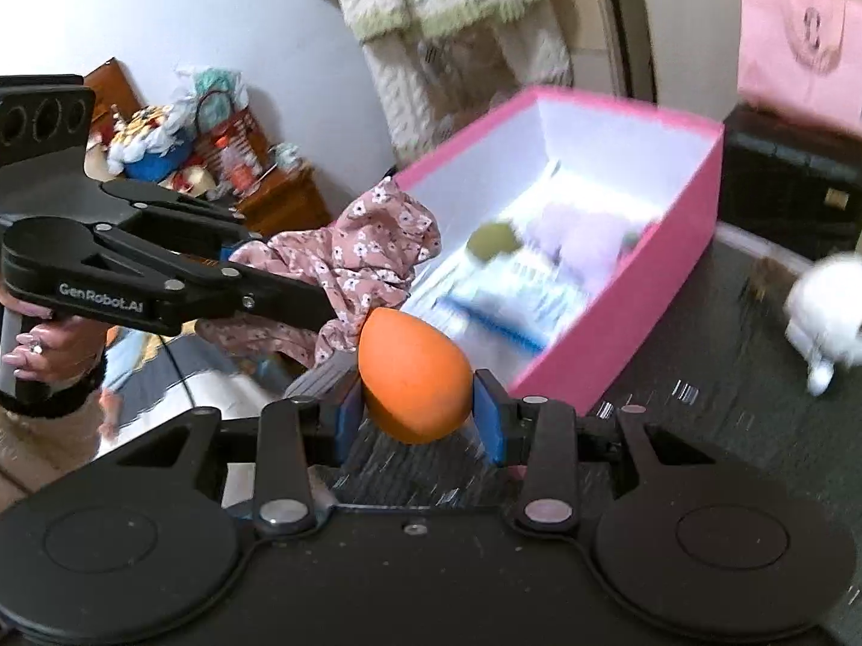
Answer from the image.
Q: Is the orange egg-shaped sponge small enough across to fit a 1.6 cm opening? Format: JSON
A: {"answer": false}
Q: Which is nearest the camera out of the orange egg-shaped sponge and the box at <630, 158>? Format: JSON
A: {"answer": "orange egg-shaped sponge"}
